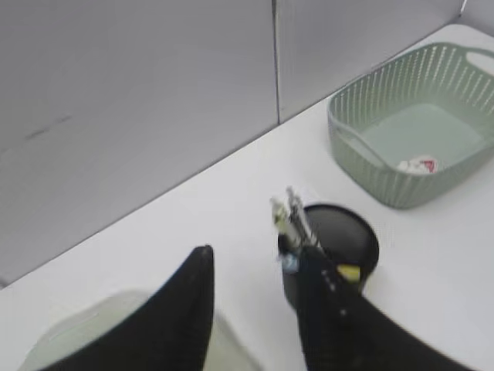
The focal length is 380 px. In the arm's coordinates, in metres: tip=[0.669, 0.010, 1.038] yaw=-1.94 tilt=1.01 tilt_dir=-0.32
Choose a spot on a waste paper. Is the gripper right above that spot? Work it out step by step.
Waste paper: pixel (417, 164)
Where the gripper would land: below the image
Gap right in the image ≈ 0.172 m
Gap up in the image ≈ 0.228 m
Image right, in the arm's axes = (cos(yaw), sin(yaw)) = (cos(-1.94), sin(-1.94)) = (-0.361, -0.933)
Image up, in the arm's axes = (-sin(yaw), cos(yaw)) = (0.933, -0.361)
Move = gap right × image right + gap up × image up = 0.172 × (-0.361, -0.933) + 0.228 × (0.933, -0.361) = (0.151, -0.243) m
New position = tip + move = (0.669, 0.010) + (0.151, -0.243) = (0.820, -0.233) m
Length of the move = √(0.151² + (-0.243)²) = 0.286 m
Lined up (within 0.02 m)? 0.286 ≥ 0.02, so no
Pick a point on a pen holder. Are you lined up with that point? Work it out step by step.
Pen holder: pixel (340, 239)
Where the gripper would land: below the image
Gap right in the image ≈ 0.063 m
Gap up in the image ≈ 0.108 m
Image right, in the arm's axes = (cos(yaw), sin(yaw)) = (cos(-1.94), sin(-1.94)) = (-0.361, -0.933)
Image up, in the arm's axes = (-sin(yaw), cos(yaw)) = (0.933, -0.361)
Move = gap right × image right + gap up × image up = 0.063 × (-0.361, -0.933) + 0.108 × (0.933, -0.361) = (0.078, -0.098) m
New position = tip + move = (0.669, 0.010) + (0.078, -0.098) = (0.747, -0.088) m
Length of the move = √(0.078² + (-0.098)²) = 0.125 m
Lined up (within 0.02 m)? 0.125 ≥ 0.02, so no
